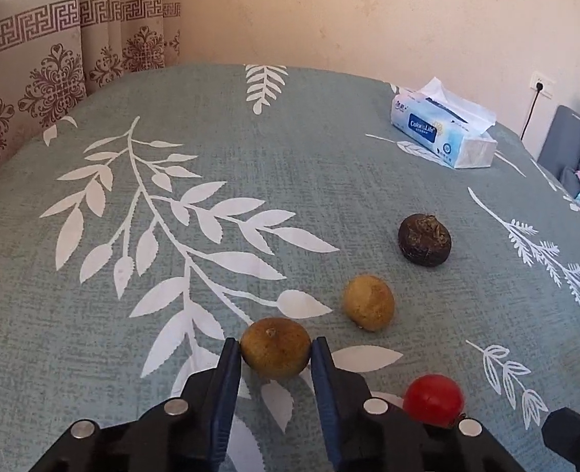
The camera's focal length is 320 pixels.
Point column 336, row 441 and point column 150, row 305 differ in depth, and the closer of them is point column 336, row 441.
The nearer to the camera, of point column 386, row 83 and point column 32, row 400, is point column 32, row 400.
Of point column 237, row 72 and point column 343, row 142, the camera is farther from point column 237, row 72.
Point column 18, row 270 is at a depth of 0.139 metres.
